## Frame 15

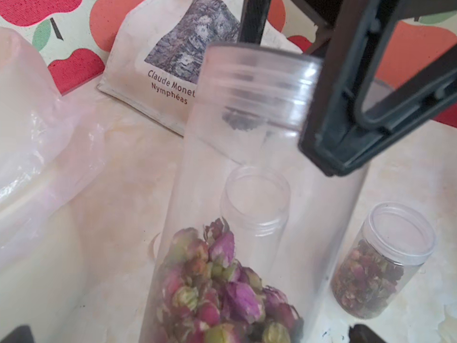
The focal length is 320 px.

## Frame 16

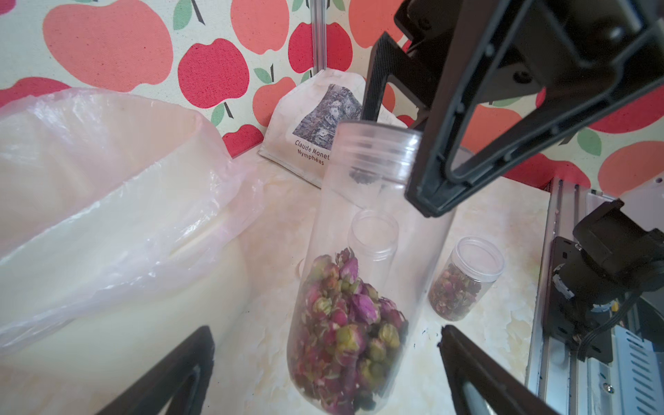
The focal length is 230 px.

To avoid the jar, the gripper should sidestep left.
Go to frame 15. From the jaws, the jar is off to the right as seen in the photo.
